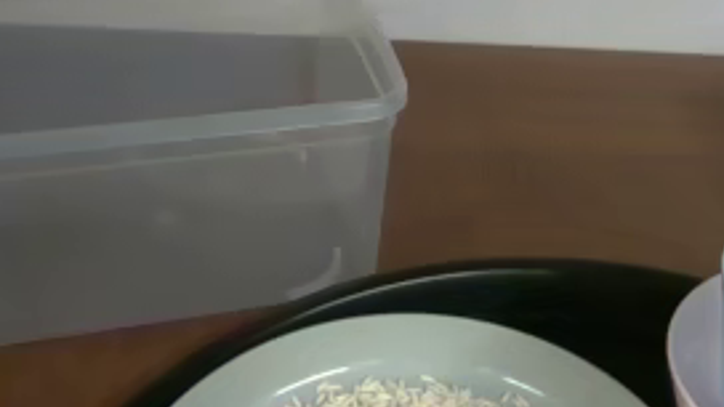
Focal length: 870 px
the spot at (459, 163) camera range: 18.8 inches
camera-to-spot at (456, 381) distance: 12.7 inches
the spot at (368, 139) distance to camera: 12.8 inches
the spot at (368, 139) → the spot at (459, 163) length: 6.3 inches
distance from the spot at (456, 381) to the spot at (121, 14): 10.6 inches
